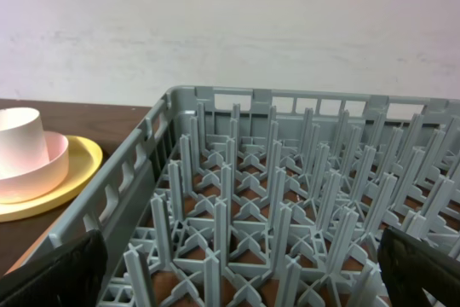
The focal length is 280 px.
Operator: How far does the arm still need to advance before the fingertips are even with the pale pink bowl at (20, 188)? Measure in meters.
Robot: 0.20
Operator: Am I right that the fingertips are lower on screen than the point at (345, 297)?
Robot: no
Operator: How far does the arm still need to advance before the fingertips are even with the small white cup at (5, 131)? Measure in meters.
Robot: 0.22
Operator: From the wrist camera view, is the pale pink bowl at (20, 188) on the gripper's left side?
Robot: yes
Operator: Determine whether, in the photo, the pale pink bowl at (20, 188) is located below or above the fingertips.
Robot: above
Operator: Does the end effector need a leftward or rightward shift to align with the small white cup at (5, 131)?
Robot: left
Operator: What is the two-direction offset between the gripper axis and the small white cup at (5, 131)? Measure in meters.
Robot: 0.27 to the left, then 0.04 down
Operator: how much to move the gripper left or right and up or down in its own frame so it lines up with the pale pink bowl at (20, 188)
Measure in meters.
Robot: 0.25 to the left, then 0.10 down
